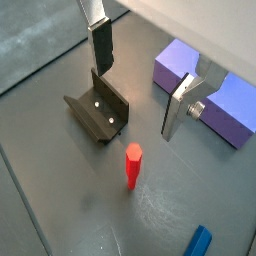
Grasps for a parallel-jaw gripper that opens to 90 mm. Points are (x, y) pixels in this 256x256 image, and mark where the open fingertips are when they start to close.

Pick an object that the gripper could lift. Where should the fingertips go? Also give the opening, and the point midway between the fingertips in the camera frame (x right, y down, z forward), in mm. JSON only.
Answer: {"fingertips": [[119, 162], [146, 167]], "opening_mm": 43, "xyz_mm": [12, 43, 239]}

